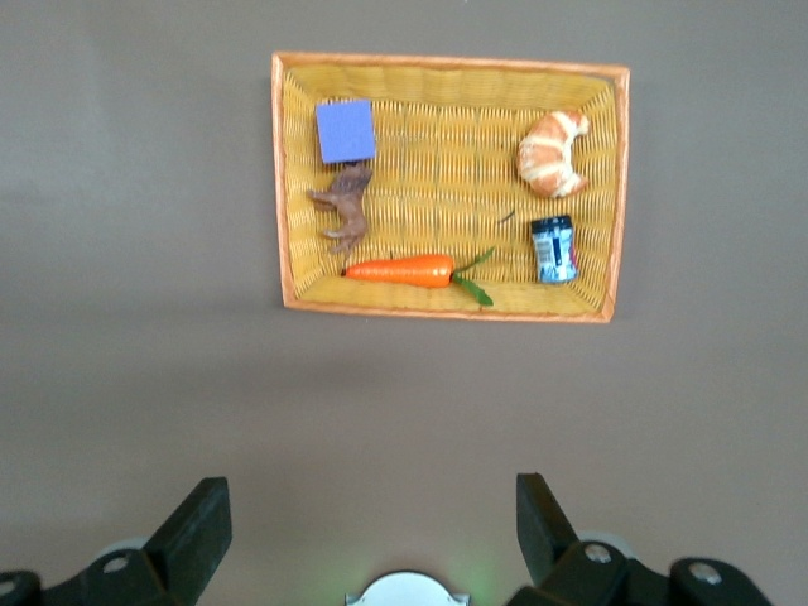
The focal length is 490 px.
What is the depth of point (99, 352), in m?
0.65
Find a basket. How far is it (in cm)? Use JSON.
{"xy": [447, 192], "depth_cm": 61.0}
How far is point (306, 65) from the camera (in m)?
0.52
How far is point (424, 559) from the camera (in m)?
0.70
